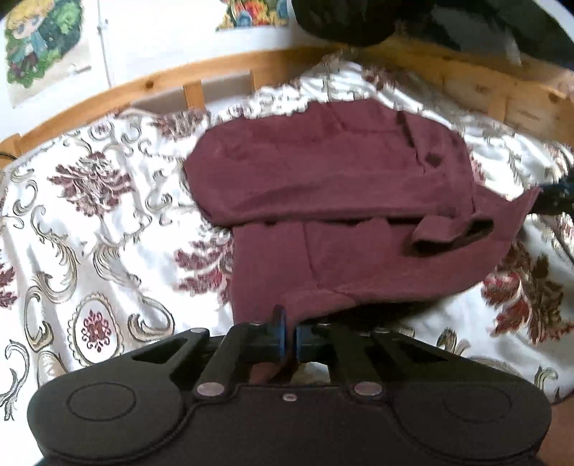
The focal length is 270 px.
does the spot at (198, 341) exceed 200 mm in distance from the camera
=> no
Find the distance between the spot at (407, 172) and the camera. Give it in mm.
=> ~334 mm
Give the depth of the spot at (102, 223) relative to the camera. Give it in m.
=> ~0.306 m
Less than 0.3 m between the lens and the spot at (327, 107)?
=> no
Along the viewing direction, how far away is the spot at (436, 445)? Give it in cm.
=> ~3.7 cm
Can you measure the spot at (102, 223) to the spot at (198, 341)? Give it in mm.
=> ~326 mm
